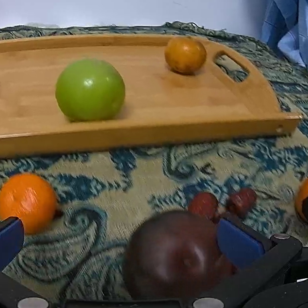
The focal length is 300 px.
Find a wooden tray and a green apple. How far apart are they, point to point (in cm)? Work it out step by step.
Wooden tray: at (204, 118), depth ≈ 25.6 cm
Green apple: at (90, 90), depth ≈ 23.5 cm
Offset in the image plane ≈ 10.0 cm
Depth offset = 25.6 − 23.5 = 2.1 cm
Straight-line distance = √(offset in the image plane² + depth offset²) = √(10.0² + 2.1²) = 10.2 cm
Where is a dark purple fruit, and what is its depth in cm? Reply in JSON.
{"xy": [178, 260], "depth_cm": 14.5}
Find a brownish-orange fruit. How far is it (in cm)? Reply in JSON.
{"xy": [185, 54], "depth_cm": 35.4}
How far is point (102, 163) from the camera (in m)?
0.246
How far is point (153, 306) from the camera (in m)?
0.061
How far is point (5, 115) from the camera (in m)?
0.277
